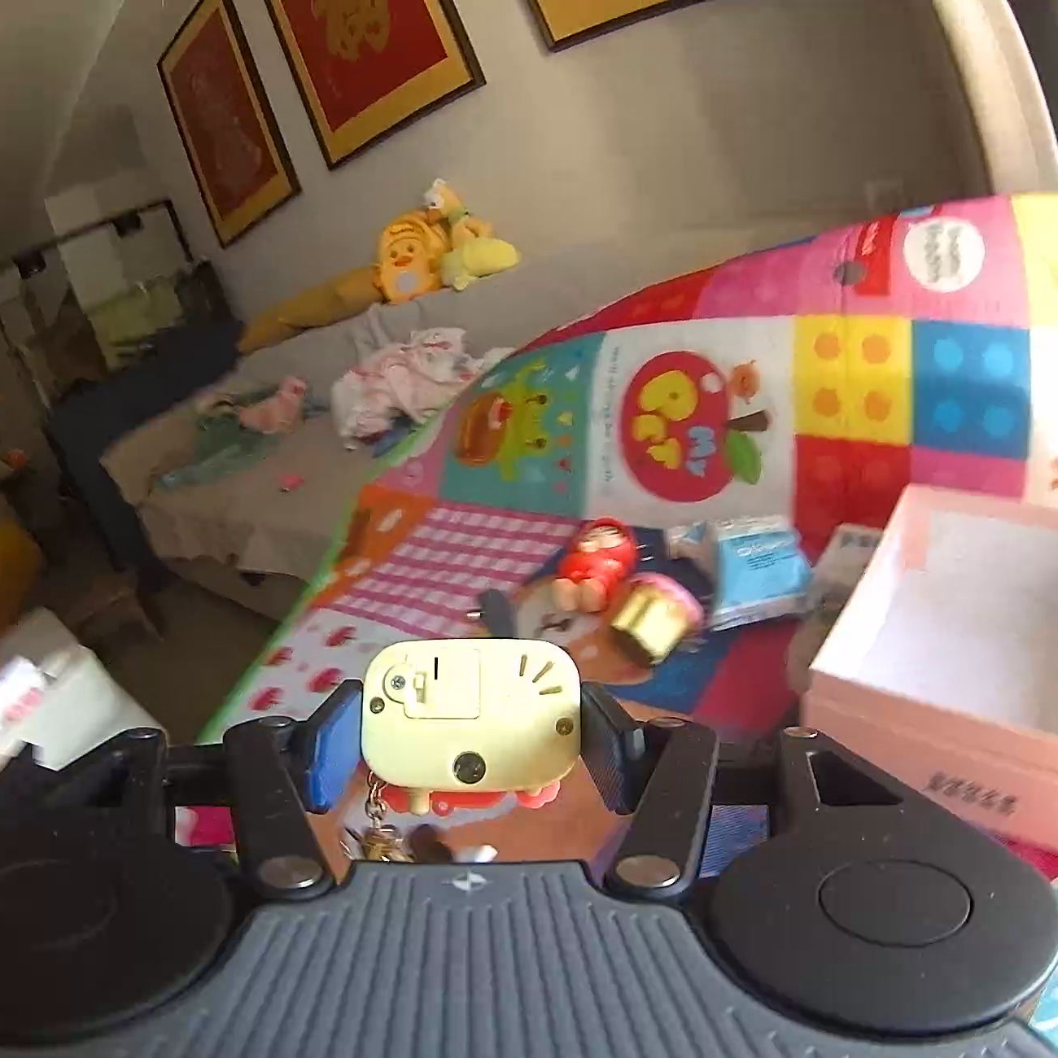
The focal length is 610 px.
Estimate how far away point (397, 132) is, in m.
1.45
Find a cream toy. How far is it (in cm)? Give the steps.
Position in the image: (471, 717)
Opposite edges: (469, 638), (473, 795)
Size in the image = sqrt((473 - 469)^2 + (795 - 638)^2) = 157 px
Actual size ≈ 3.5 cm
Depth = focal length * actual size / size in the image = 610 * 3.5 / 157 = 13.6 cm
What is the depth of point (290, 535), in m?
1.16
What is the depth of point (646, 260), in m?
1.06
